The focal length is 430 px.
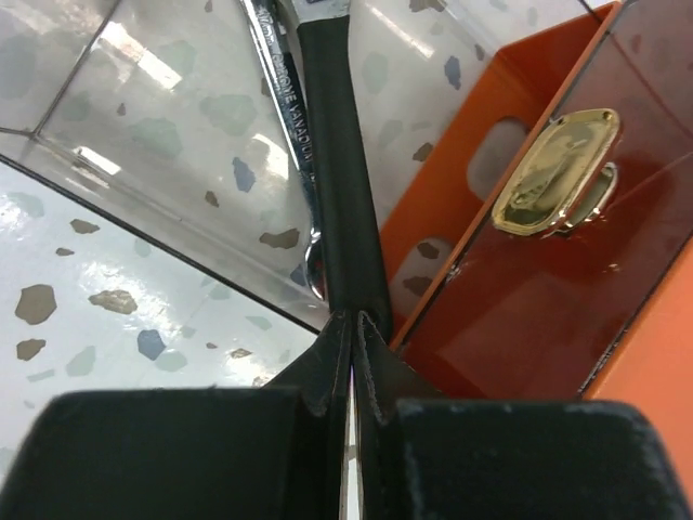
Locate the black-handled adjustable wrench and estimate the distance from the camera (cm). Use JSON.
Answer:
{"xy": [336, 163], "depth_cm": 16.0}

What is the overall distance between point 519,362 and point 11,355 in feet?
0.684

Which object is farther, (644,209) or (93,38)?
(93,38)

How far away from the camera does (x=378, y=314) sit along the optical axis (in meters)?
0.151

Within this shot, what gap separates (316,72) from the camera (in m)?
0.165

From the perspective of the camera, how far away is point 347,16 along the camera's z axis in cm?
16.6

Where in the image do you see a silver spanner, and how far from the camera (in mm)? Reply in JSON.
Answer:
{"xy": [284, 98], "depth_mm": 186}

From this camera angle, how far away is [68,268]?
18.4 centimetres

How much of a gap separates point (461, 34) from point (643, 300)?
0.176m

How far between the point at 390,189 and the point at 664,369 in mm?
150

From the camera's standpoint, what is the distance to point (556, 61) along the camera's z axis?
0.631 feet

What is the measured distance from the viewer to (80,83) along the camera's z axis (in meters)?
0.170

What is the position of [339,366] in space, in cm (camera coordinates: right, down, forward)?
(-0.3, 2.2, 9.2)

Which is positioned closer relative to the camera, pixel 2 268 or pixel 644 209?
pixel 644 209

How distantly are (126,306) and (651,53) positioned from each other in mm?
222

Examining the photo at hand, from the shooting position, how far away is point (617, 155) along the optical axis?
0.375ft

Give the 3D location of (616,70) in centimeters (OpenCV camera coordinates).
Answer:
(8.3, -6.2, 13.3)

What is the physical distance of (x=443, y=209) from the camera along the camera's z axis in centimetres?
22.8

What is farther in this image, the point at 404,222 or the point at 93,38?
the point at 404,222
